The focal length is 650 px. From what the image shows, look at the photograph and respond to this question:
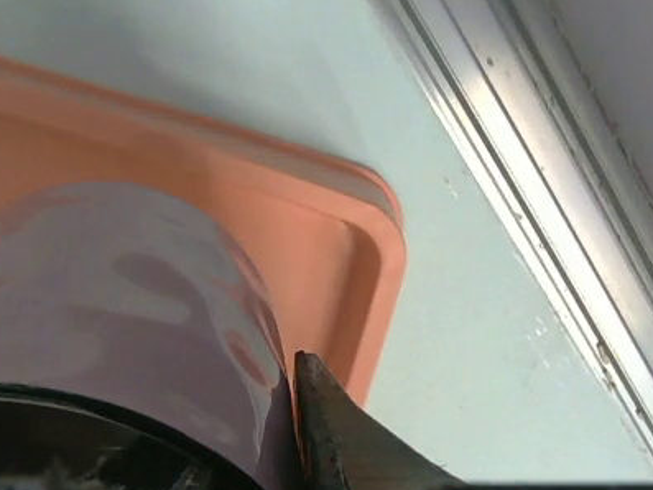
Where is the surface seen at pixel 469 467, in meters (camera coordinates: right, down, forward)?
(0.057, 0.090, 0.258)

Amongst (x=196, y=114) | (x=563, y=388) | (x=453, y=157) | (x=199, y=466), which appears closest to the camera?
(x=199, y=466)

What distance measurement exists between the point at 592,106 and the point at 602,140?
13mm

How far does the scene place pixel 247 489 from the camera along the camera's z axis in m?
0.08

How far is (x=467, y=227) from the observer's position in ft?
0.78

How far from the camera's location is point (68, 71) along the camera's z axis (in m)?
0.21

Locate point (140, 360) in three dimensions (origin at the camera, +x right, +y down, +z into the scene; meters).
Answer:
(-0.026, 0.016, 0.087)

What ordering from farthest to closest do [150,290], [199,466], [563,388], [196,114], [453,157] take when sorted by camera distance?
1. [563,388]
2. [453,157]
3. [196,114]
4. [150,290]
5. [199,466]

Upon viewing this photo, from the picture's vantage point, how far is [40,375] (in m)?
0.08

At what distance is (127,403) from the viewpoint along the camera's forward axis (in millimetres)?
78

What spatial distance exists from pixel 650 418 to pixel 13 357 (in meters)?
0.26

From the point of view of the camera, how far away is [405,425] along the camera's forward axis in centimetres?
25.1

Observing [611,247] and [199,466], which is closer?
[199,466]

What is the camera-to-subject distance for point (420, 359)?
24.5cm

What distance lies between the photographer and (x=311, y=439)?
93mm

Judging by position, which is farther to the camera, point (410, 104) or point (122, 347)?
point (410, 104)

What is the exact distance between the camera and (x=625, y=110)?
23.3cm

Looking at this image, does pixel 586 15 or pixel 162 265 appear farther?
pixel 586 15

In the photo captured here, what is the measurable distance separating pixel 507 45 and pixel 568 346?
11.3cm

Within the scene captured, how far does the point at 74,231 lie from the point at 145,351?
0.04 meters

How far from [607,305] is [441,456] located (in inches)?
3.39

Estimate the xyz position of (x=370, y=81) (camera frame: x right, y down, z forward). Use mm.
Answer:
(14, -54, 219)

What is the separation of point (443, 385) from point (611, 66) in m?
0.12
